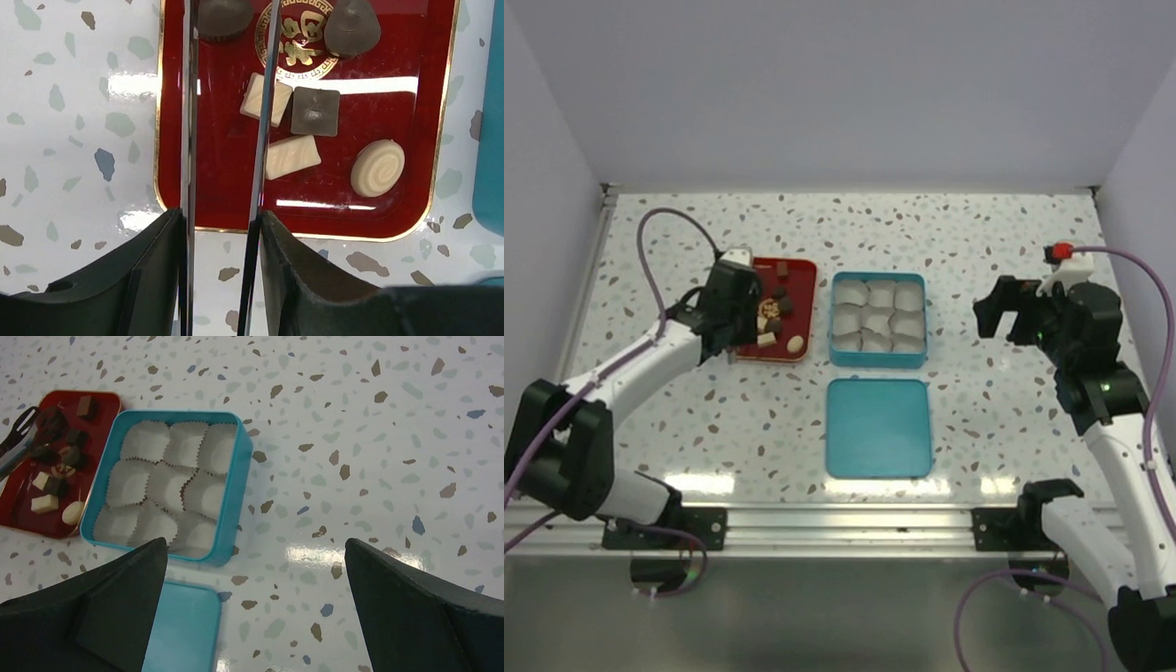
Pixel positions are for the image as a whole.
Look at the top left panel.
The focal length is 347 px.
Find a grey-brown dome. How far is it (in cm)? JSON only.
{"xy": [352, 26], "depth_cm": 19.3}
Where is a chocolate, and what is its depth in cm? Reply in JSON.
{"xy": [224, 16], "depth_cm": 19.3}
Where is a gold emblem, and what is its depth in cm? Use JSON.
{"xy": [296, 40], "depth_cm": 21.3}
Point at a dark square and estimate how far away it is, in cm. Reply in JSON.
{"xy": [314, 110], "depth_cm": 20.0}
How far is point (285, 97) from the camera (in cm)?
20.1
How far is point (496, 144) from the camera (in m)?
0.205
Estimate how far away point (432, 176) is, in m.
0.203
